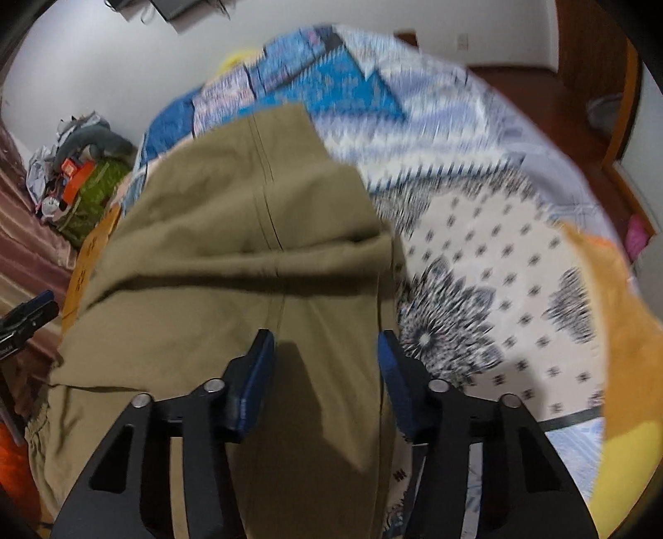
[INFO] farther one between the spot at pixel (259, 132) and the spot at pixel (510, 301): the spot at pixel (259, 132)
[INFO] the spot at pixel (529, 159) camera distance: 19.1cm
[INFO] the spot at pixel (301, 250) camera distance: 14.9cm
[INFO] the spot at pixel (482, 279) depth: 14.8cm
[INFO] real distance the spot at pixel (510, 301) to the spot at pixel (301, 250): 13.7cm
[INFO] the spot at pixel (284, 415)–the spot at pixel (529, 159) distance: 32.3cm
